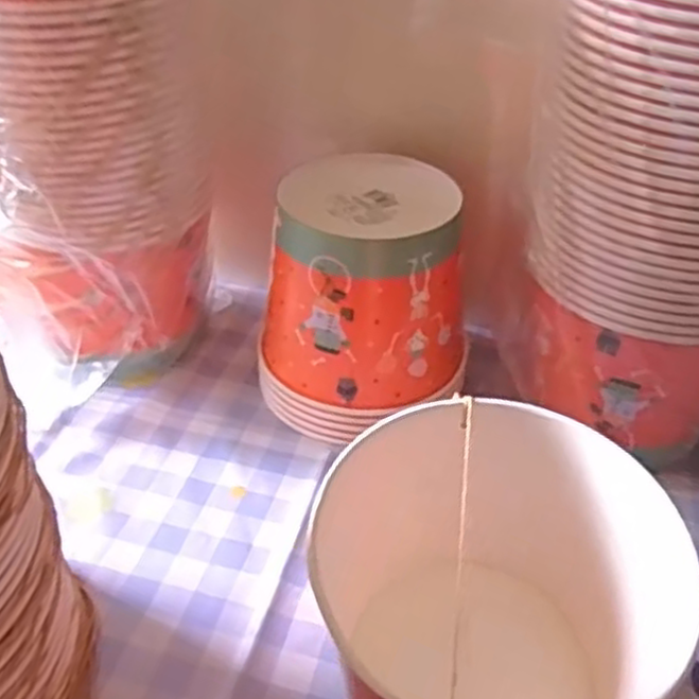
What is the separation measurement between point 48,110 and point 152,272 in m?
0.142

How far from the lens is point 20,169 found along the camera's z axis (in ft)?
1.552

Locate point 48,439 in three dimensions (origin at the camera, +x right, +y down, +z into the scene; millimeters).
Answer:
(-222, 66, 583)

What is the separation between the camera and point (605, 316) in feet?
1.566

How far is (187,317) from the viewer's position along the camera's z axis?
2.038 feet

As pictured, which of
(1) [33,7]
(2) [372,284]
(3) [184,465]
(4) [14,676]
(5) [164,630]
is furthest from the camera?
(3) [184,465]

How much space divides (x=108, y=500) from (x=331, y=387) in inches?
6.60

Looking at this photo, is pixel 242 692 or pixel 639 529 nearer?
pixel 639 529

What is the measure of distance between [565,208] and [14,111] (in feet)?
1.076

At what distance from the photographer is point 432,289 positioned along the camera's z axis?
52.5cm

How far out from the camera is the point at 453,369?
58.9 cm

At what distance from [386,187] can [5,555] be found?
34.2 centimetres

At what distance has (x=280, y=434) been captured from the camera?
585 mm

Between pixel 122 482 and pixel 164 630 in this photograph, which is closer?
pixel 164 630

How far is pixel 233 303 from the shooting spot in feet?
2.316

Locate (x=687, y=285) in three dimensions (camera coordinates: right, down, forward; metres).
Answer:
(0.193, -0.037, 0.439)

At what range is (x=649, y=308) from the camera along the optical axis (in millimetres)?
456

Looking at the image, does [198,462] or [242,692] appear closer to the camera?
[242,692]

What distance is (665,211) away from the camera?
0.421 metres

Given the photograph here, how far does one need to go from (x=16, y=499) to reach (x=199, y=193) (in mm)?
278

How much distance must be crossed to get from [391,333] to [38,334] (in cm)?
26.6

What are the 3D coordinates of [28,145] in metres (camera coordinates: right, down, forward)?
(-0.192, -0.122, 0.462)

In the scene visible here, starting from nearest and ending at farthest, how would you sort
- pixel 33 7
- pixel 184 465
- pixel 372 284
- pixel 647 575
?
pixel 647 575 → pixel 33 7 → pixel 372 284 → pixel 184 465
